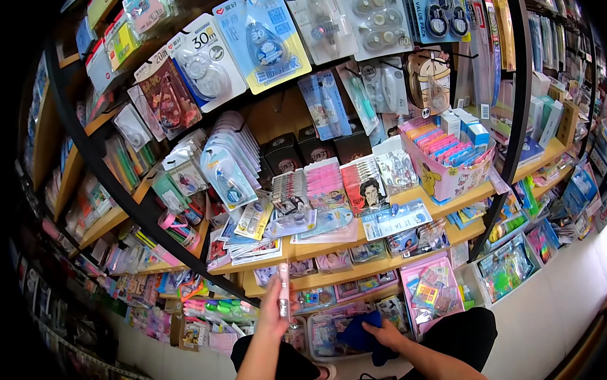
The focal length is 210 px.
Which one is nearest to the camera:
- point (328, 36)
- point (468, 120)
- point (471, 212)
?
point (328, 36)

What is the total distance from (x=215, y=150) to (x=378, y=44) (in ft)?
1.225

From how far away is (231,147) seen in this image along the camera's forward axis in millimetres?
396

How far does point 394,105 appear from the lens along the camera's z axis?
1.398ft

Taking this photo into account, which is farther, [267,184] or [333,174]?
[267,184]

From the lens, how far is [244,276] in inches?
29.33

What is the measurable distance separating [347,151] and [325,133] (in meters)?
0.069

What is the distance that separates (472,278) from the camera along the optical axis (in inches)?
24.83

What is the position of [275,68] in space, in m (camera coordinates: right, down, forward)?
(-0.048, -0.193, 0.289)

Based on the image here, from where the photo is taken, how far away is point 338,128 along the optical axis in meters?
0.425

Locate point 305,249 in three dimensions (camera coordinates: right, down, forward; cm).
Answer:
(0.3, 14.0, 48.3)

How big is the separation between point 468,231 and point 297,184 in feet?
1.876

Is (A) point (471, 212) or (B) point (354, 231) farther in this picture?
(A) point (471, 212)

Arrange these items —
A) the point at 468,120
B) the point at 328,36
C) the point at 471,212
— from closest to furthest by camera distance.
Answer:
the point at 328,36 → the point at 468,120 → the point at 471,212

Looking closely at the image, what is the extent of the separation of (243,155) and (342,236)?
28.6cm

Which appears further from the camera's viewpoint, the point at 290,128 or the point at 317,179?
the point at 290,128

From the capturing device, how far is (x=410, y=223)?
16.28 inches

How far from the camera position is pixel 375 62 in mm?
368

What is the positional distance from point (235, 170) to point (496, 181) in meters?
0.631

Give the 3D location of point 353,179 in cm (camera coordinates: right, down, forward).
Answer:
(11.4, -2.5, 46.5)

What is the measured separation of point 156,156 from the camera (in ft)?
1.702

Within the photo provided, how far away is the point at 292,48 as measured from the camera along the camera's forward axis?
271 mm

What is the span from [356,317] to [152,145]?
2.410ft
